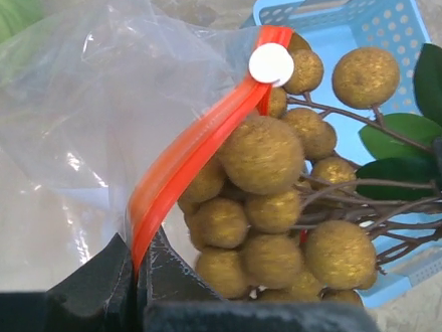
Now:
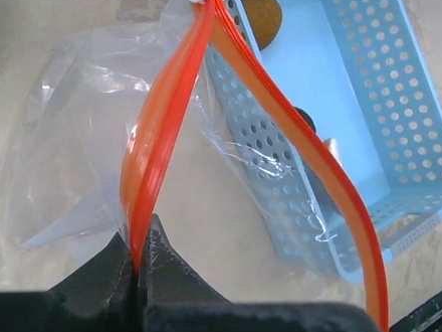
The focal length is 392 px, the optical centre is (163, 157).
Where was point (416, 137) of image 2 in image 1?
out of view
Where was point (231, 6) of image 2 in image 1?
hidden
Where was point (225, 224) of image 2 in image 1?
hidden
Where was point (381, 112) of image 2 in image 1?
hidden
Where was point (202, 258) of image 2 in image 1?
hidden
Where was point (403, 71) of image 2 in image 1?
hidden
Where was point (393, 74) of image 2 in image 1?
hidden
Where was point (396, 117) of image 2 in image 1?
hidden
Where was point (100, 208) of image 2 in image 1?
hidden
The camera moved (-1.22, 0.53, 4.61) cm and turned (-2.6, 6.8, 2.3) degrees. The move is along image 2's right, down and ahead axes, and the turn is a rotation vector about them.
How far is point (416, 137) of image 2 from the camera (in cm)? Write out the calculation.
Same point in image 1: out of view, so can't triangulate
Depth by eye ≈ 42.2 cm
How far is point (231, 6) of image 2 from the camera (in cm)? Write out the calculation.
Same point in image 1: hidden, so can't triangulate
Depth by eye ≈ 32.0 cm
